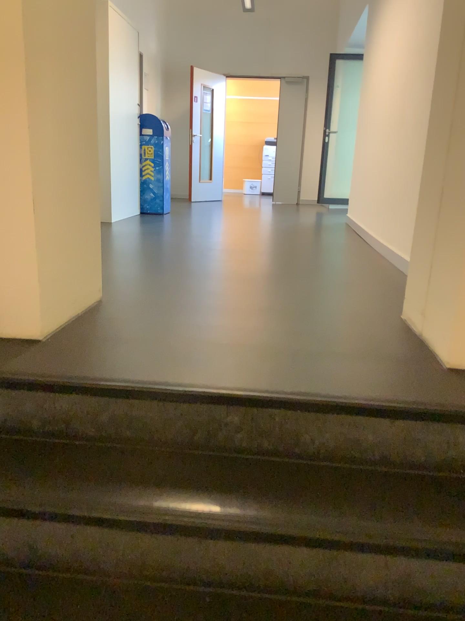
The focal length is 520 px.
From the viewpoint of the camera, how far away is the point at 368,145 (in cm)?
390

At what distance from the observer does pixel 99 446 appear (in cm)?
132

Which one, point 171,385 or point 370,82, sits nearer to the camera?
point 171,385

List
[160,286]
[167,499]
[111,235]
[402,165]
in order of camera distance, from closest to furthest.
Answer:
1. [167,499]
2. [160,286]
3. [402,165]
4. [111,235]

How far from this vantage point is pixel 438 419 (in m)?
1.27

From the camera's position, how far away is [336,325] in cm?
189

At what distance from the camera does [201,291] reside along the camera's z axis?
2324 mm

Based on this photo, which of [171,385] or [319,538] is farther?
[171,385]

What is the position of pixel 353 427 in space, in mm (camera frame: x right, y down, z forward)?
(305, 307, 1287)

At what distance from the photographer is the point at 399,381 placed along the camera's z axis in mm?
1417

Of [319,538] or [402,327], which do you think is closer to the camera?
[319,538]

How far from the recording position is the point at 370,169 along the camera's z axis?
3.85m

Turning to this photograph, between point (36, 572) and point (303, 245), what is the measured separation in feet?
9.95

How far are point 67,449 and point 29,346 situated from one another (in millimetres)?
385

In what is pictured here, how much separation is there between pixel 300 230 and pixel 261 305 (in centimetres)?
271

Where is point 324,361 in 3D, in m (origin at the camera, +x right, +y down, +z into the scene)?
(0.27, 0.17, 1.52)

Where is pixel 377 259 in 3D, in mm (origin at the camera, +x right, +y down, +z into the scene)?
(959, -289, 3379)

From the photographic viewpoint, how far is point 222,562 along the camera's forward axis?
109 centimetres

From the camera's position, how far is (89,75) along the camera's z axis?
186 cm

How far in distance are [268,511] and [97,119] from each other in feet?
5.33

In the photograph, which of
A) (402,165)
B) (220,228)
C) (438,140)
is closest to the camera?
(438,140)

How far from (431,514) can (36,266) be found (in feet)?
4.15

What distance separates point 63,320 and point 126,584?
926mm
